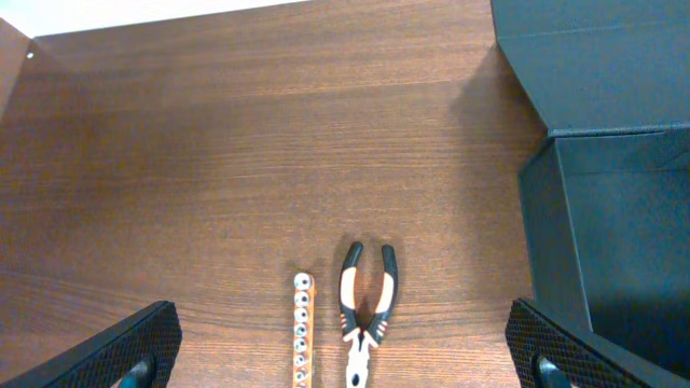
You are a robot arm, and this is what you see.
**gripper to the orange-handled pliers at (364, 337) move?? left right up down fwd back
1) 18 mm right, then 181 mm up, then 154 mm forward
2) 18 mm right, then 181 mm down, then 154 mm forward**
2

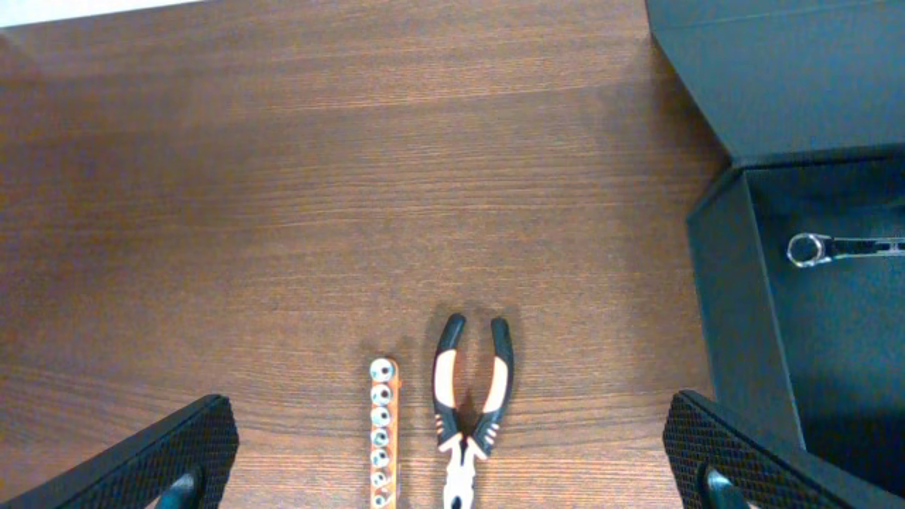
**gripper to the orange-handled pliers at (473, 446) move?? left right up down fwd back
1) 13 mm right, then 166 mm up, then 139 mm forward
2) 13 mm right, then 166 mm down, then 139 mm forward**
2

